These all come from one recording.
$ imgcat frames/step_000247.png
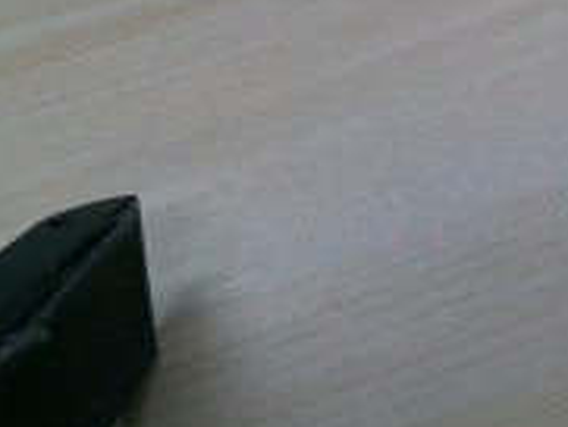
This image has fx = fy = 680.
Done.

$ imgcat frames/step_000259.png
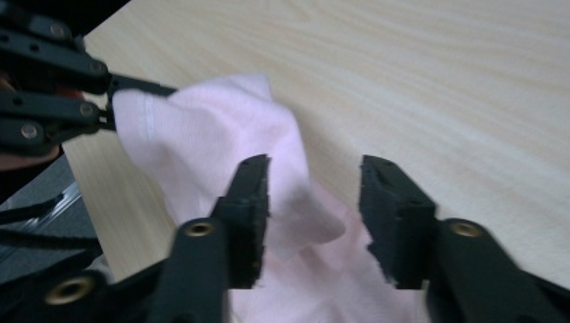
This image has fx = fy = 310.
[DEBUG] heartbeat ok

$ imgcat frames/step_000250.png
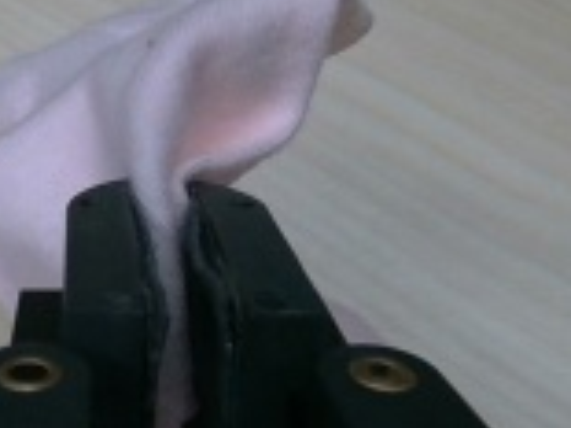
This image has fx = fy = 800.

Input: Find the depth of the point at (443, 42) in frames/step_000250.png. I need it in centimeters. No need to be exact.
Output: approx. 28 centimetres
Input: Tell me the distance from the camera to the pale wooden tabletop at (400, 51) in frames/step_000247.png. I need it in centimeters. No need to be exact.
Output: approx. 12 centimetres
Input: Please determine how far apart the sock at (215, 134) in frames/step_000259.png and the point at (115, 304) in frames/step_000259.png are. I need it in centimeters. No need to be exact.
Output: approx. 8 centimetres
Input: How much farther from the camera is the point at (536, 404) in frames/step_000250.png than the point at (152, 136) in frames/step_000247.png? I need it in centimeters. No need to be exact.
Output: 12 centimetres
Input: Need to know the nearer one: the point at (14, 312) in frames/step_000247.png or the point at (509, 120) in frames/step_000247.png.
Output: the point at (14, 312) in frames/step_000247.png
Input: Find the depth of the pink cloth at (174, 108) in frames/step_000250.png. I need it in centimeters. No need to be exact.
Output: approx. 10 centimetres
